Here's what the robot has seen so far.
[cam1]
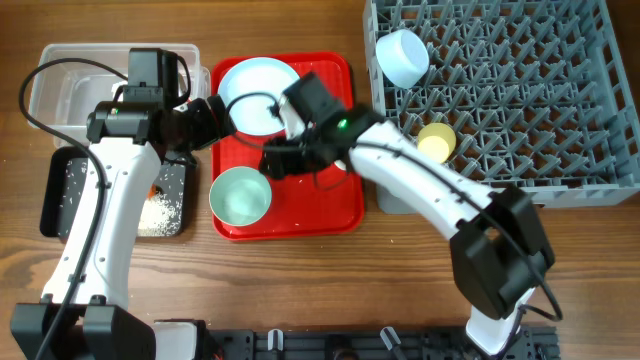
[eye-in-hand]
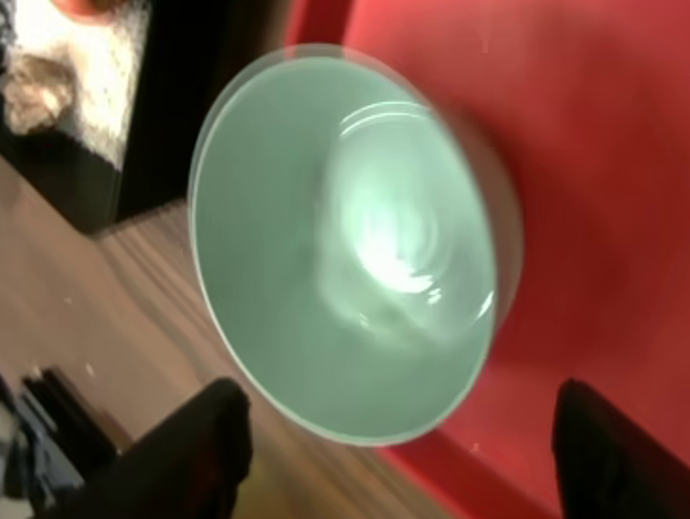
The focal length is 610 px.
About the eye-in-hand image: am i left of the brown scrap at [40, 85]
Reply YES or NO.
NO
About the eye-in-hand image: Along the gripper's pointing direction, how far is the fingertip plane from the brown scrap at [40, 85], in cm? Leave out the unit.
24.1
